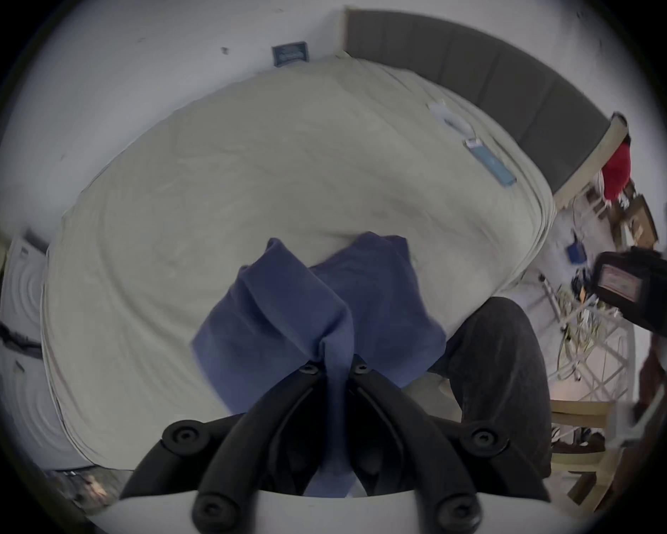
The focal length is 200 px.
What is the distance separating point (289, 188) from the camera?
0.928 ft

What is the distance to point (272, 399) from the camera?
0.063m

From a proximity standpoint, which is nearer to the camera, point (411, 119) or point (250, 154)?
point (250, 154)

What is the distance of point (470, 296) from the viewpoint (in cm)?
23.6

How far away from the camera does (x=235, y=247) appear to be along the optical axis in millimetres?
247

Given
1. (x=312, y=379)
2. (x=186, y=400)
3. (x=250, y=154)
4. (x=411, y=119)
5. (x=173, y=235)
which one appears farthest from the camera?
(x=411, y=119)

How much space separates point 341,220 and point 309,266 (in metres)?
0.081

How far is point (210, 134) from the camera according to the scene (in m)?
0.348

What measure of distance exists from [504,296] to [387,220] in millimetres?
234

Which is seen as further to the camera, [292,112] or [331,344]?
[292,112]

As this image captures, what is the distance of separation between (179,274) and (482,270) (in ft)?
1.440

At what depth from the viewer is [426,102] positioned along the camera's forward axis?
359mm

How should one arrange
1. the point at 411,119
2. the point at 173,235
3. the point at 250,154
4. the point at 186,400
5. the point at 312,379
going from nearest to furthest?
the point at 312,379, the point at 186,400, the point at 173,235, the point at 250,154, the point at 411,119

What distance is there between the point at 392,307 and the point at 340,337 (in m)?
0.095

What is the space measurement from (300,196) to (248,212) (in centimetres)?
7.7

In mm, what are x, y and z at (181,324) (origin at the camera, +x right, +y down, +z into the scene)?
(-197, 75, 207)

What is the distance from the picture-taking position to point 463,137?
35.7cm

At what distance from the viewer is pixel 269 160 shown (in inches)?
12.02

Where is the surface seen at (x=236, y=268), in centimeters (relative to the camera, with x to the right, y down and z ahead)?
(-12.2, 0.2, 23.7)

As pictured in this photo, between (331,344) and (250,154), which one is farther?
(250,154)

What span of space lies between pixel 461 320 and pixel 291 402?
0.248 m

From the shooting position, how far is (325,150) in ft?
1.032

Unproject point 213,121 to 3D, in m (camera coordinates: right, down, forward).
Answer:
(-0.314, -0.380, 0.375)
